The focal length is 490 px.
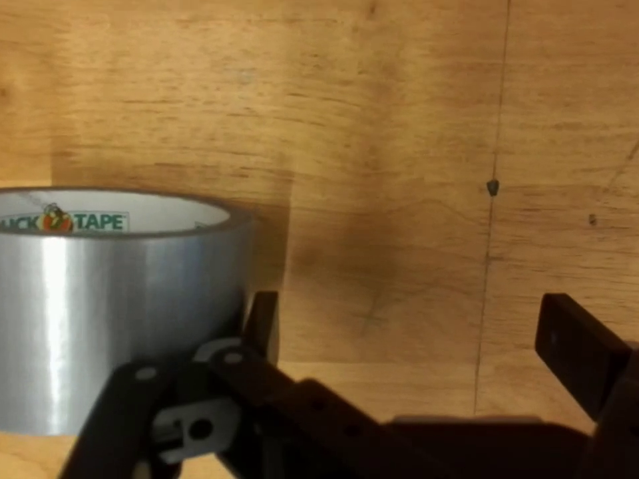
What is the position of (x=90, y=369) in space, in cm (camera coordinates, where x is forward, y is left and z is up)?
(12.2, 5.7, -3.3)

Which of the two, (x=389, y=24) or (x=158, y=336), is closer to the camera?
(x=158, y=336)

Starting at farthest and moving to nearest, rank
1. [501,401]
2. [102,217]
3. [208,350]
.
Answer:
[501,401] → [102,217] → [208,350]

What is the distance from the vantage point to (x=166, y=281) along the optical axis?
0.127 metres

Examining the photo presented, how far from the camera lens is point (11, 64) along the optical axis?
0.605 ft

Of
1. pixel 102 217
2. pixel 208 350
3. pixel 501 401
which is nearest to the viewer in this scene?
pixel 208 350

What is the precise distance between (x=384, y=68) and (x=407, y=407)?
0.142 metres

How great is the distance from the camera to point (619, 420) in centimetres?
8.5

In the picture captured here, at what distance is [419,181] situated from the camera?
192 millimetres

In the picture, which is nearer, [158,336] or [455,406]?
[158,336]

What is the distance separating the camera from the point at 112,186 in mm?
194

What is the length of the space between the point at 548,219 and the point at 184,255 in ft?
0.473

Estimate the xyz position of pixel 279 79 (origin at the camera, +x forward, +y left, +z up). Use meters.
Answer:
(0.185, 0.015, 0.061)

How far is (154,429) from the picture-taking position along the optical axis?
0.318 ft

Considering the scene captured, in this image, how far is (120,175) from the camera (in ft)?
0.633

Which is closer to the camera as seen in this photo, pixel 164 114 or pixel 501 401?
pixel 164 114

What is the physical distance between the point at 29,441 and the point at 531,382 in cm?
22.3

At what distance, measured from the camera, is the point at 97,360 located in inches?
4.83

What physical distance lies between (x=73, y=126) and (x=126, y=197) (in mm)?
40

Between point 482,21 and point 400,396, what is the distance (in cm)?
15.4

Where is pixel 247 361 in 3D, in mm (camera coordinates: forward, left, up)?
(113, 17, -28)

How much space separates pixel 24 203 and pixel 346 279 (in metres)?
0.120

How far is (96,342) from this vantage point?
12.2 centimetres
